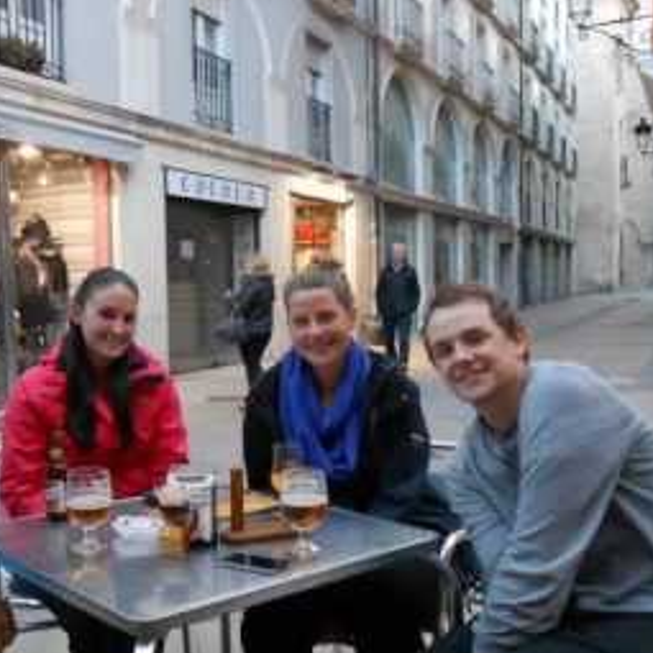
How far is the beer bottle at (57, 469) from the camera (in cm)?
247.9
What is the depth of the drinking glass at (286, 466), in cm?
221.4
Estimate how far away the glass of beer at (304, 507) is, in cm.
194.3
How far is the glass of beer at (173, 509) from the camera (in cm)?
196.9
